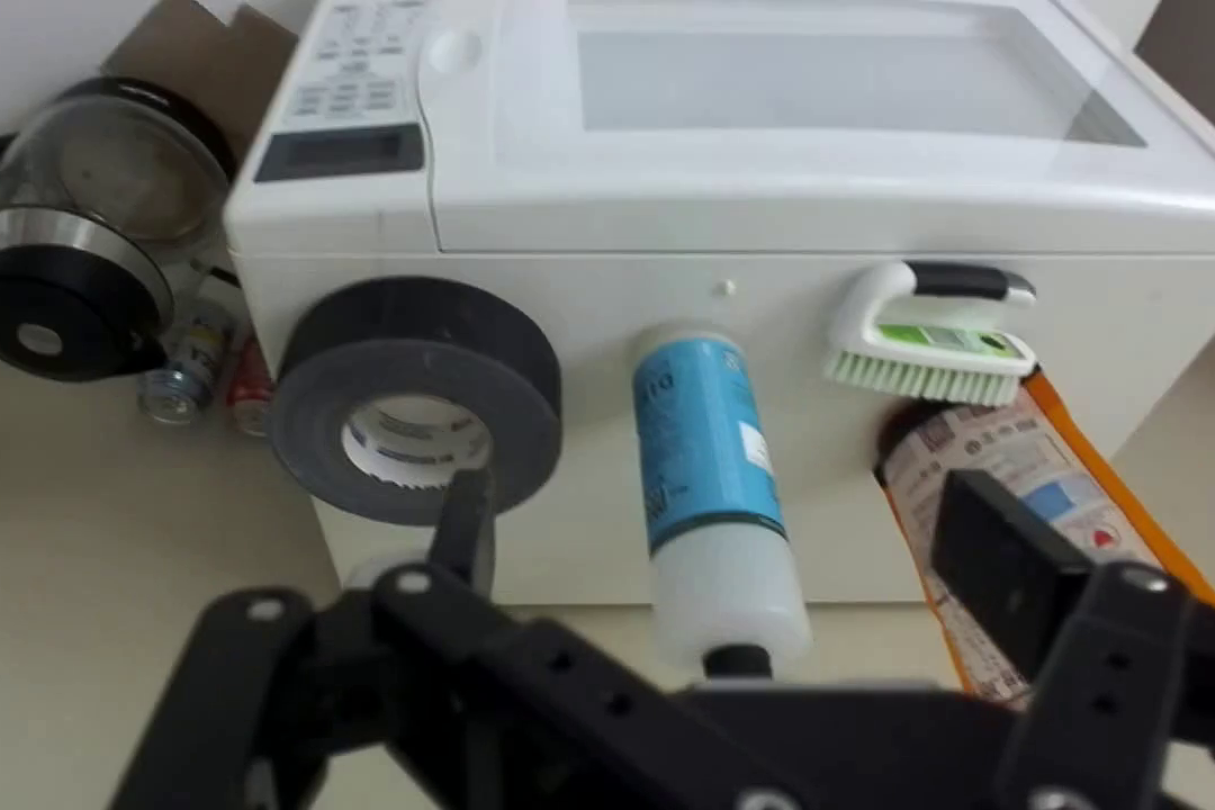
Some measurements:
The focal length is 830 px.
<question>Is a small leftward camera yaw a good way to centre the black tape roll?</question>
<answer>Yes</answer>
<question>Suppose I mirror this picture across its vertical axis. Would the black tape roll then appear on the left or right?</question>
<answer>Right</answer>
